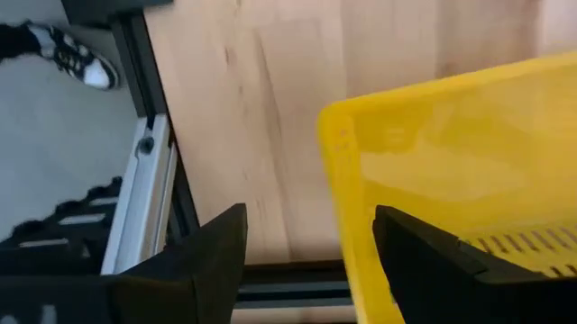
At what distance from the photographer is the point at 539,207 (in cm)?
16.4

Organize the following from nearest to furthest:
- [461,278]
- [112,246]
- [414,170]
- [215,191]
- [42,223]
[461,278], [112,246], [414,170], [215,191], [42,223]

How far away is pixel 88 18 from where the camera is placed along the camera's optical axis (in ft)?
0.504

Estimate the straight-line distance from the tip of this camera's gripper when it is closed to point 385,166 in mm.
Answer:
75

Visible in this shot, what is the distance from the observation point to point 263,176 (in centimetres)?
18.1

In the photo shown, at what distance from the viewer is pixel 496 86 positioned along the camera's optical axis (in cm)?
14.7

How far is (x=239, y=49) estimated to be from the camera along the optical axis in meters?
0.158

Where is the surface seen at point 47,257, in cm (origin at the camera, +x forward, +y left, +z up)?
(23.8, 19.6, -7.7)

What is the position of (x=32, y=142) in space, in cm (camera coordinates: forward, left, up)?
(97.0, 84.7, 7.2)

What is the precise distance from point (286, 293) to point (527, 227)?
0.488ft

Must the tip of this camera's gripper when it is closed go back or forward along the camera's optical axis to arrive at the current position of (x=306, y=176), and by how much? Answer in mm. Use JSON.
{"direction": "forward", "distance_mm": 69}

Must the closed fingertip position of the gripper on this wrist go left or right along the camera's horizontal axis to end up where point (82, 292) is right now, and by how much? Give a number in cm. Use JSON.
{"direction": "left", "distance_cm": 3.5}

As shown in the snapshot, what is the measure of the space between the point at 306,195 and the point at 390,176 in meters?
0.051

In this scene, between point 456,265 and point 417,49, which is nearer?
point 456,265

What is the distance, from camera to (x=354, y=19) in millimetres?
147

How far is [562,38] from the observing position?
140mm

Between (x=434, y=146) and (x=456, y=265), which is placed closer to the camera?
(x=456, y=265)

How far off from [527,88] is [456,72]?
0.035 metres

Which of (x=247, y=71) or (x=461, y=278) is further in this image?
(x=247, y=71)

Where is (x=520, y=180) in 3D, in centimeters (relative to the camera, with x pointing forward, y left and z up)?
(16.1, -13.0, -0.9)

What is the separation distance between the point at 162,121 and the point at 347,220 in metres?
0.122

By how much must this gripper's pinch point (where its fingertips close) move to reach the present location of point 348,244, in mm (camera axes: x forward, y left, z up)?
(12, -15, -15)

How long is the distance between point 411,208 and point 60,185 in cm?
121.2

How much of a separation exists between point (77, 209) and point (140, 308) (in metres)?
0.353

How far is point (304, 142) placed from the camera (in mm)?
171

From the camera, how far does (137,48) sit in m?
0.164

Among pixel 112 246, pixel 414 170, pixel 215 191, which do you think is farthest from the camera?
pixel 215 191
